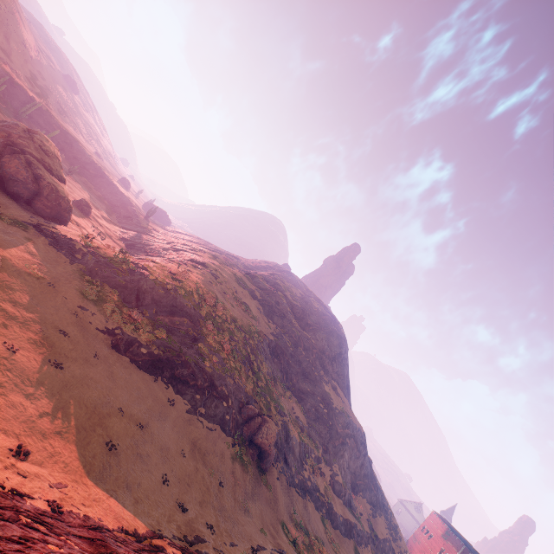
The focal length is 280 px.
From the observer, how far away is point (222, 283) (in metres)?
41.4

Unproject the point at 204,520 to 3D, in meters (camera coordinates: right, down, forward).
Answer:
(-3.82, 12.87, 14.62)

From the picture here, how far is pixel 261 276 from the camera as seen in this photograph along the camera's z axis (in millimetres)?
61844

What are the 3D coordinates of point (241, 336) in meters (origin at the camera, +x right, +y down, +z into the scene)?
(-4.37, 7.39, 34.53)

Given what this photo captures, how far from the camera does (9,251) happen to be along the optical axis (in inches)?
672

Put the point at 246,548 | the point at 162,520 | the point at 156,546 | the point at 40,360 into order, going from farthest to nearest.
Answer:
1. the point at 246,548
2. the point at 40,360
3. the point at 162,520
4. the point at 156,546

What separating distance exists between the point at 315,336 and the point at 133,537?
50773 mm

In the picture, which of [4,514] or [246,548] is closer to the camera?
[4,514]

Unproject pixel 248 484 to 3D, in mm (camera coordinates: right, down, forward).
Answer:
(-2250, 16583, 22156)

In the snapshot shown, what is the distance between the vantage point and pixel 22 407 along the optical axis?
1093 centimetres

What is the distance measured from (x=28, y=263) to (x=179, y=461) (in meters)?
15.7

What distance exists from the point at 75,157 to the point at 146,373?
61621 millimetres

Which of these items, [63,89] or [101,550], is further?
[63,89]

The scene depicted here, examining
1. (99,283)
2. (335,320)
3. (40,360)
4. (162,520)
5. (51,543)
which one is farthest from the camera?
(335,320)

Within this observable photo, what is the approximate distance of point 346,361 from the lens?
210 feet

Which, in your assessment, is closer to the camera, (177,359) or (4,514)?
(4,514)

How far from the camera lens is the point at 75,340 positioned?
16.6 m

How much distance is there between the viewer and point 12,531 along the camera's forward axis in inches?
245

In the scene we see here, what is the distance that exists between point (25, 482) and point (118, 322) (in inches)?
521

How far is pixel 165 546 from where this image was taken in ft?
34.7

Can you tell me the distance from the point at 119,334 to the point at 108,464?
382 inches

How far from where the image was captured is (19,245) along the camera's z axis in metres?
18.5

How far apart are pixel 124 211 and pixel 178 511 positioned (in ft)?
203
